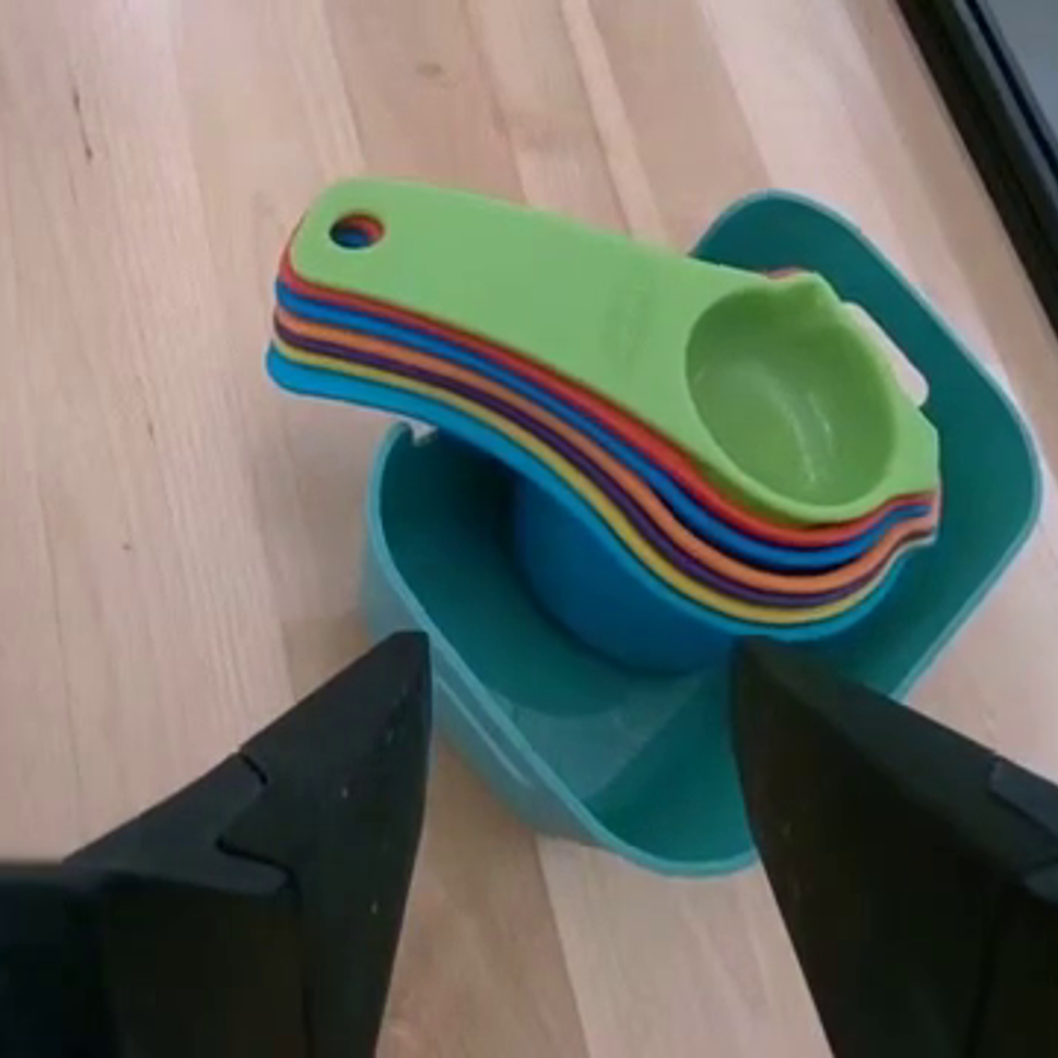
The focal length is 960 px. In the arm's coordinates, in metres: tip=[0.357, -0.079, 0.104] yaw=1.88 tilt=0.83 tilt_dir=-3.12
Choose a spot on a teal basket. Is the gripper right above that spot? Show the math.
Teal basket: at (592, 736)
Where the gripper would land: (376, 815)
Error right in the image ≈ 0.049 m
Error up in the image ≈ 0.019 m
Image right, in the arm's axes = (cos(yaw), sin(yaw)) = (cos(1.88), sin(1.88)) = (-0.304, 0.953)
Image up, in the arm's axes = (-sin(yaw), cos(yaw)) = (-0.953, -0.304)
Move = error right × image right + error up × image up = 0.049 × (-0.304, 0.953) + 0.019 × (-0.953, -0.304) = (-0.033, 0.041) m
New position = tip + move = (0.357, -0.079) + (-0.033, 0.041) = (0.324, -0.038) m
Length of the move = √((-0.033)² + 0.041²) = 0.053 m
Lined up (within 0.02 m)? 0.053 ≥ 0.02, so no
